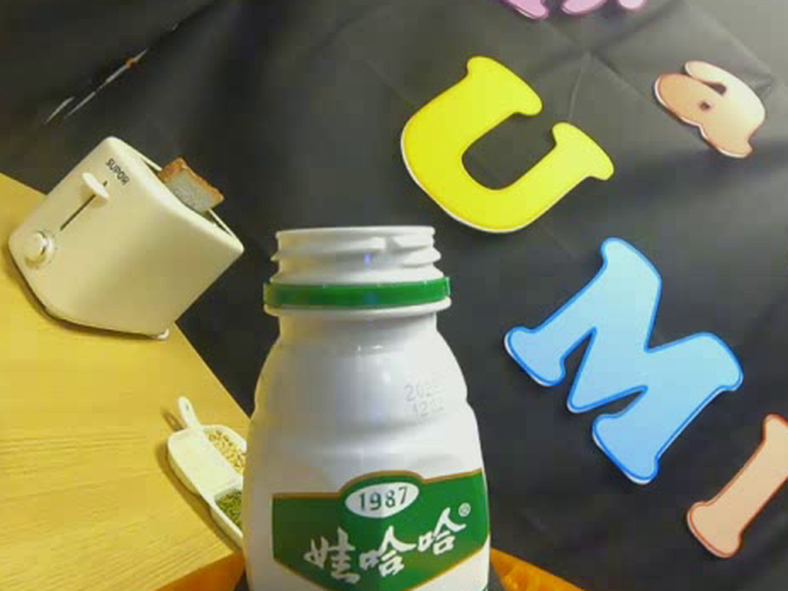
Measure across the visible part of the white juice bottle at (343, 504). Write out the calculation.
Actual size ≈ 5.1 cm
Opposite edges: (243, 504), (486, 504)
Apparent size = 486 - 243 = 243 px
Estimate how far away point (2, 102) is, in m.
0.86
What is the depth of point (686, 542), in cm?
76.7
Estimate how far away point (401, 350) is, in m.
0.11
